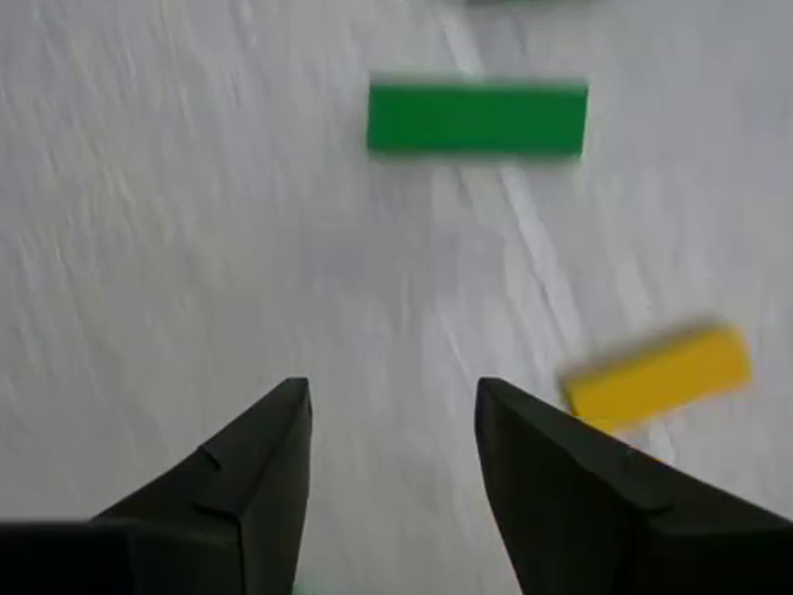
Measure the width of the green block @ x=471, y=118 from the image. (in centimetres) ~2.9 cm
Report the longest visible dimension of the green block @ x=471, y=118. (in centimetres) ~8.9 cm
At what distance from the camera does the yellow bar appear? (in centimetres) ~24.6 cm
